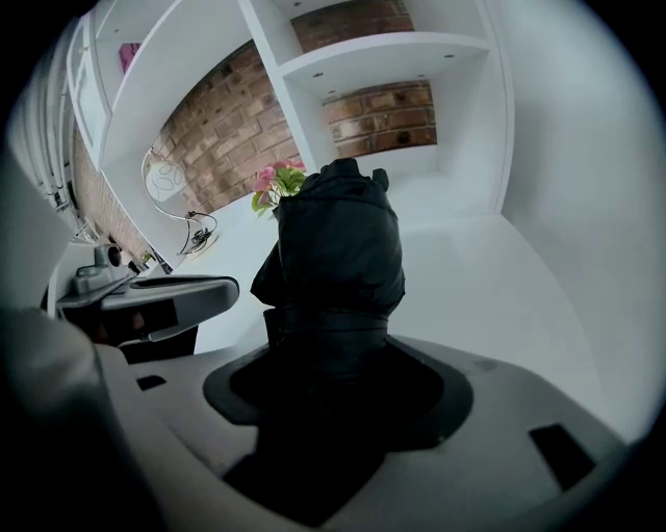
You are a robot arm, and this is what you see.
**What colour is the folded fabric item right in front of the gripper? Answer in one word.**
Black

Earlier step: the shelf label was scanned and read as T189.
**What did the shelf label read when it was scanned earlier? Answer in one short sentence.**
The shelf label read T189.

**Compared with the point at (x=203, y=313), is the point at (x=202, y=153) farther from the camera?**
Yes.

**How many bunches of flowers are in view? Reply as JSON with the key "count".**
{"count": 1}

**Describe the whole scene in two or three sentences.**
A wide-angle view shows a white desk with white shelves above it, and a brick-patterned wall behind. A black, folded fabric item stands in the middle, just in front of the camera. Behind it are some pink flowers with green leaves, and a white device with cables is off to the left.

